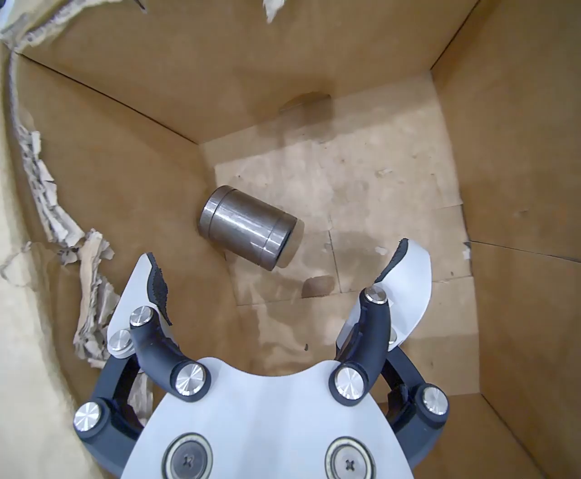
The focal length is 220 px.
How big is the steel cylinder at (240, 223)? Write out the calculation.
Actual size ≈ 9.3 cm
Edge pixels: (204, 206), (296, 251)
Size in pixels = √((296 − 204)² + (251 − 206)²) = 102 px
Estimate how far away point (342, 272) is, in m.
0.202
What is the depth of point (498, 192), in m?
0.129
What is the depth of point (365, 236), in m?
0.194
